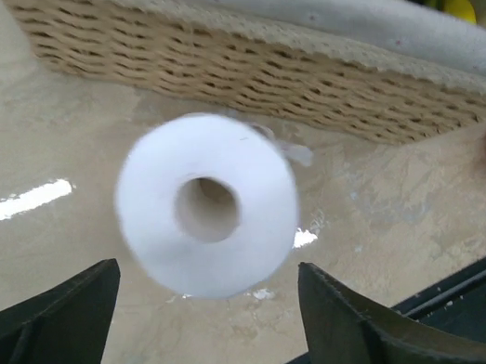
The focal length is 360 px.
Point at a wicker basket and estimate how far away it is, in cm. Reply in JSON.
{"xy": [87, 35], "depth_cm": 23.7}
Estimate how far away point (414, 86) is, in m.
0.24
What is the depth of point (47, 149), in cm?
30.5
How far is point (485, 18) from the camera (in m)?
0.28
